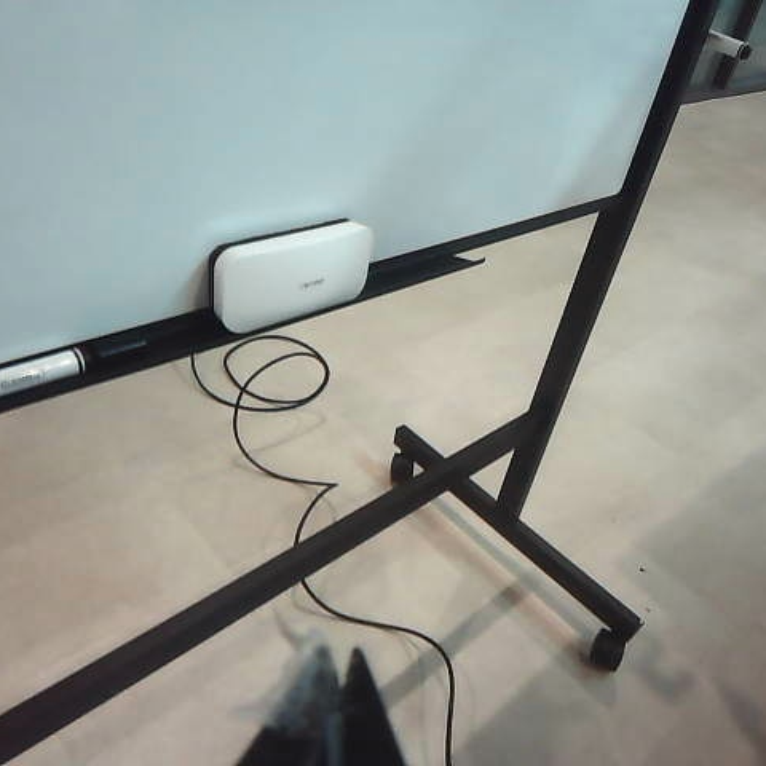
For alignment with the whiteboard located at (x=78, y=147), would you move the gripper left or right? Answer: left
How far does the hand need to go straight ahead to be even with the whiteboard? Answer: 33.4 centimetres
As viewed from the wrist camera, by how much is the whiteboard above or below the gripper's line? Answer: up: 0.2 centimetres
